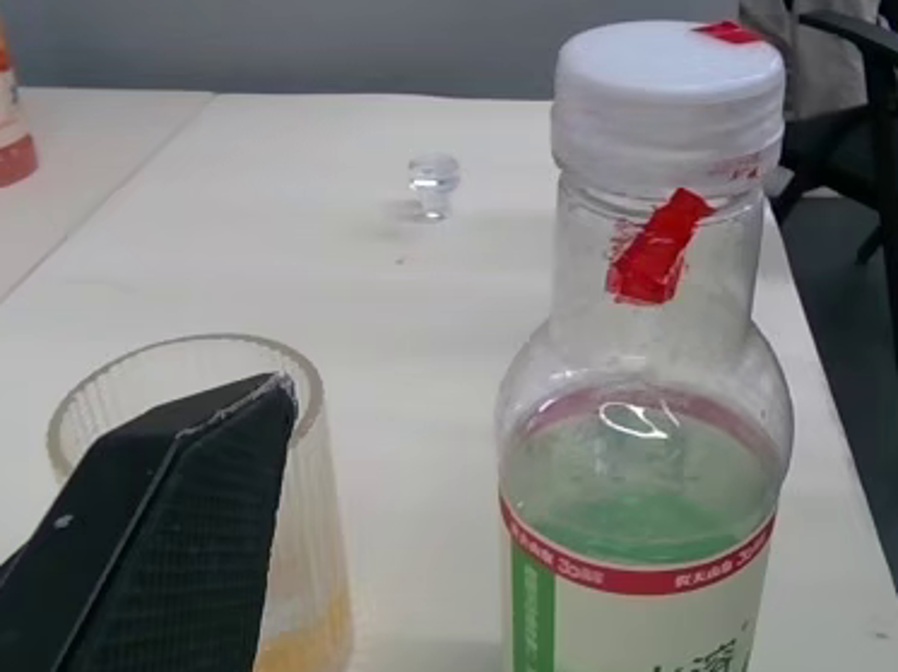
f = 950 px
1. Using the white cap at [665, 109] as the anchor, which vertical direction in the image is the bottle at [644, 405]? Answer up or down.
down
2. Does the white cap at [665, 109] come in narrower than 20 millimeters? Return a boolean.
false
